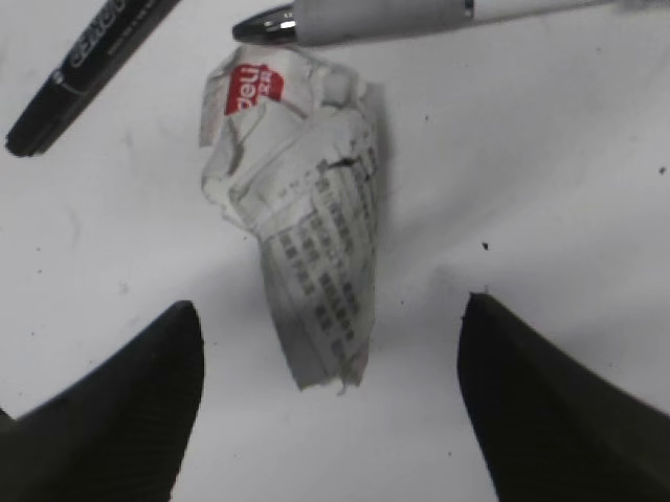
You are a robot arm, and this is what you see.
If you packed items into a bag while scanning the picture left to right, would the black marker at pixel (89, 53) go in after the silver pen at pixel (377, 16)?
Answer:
no
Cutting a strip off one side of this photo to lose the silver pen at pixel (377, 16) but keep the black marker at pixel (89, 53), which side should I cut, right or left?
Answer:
right
